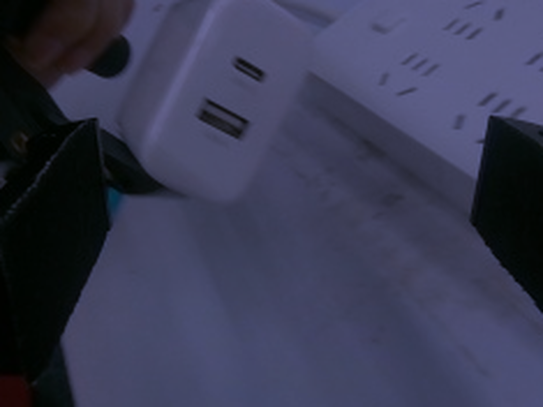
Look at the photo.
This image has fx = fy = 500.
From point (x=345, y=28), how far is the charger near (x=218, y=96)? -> Around 154 millimetres
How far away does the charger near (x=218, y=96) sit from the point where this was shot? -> Around 115 millimetres
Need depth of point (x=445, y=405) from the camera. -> Around 167 millimetres
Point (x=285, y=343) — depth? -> Around 200 millimetres
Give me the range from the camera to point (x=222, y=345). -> Around 209 millimetres
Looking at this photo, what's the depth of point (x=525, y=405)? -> Around 159 millimetres
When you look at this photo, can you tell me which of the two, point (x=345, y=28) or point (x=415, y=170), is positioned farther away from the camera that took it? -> Point (x=345, y=28)
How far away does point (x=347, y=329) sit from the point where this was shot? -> Around 194 millimetres
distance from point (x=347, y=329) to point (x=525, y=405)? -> Around 61 millimetres
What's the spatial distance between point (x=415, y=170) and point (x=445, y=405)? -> Around 92 millimetres
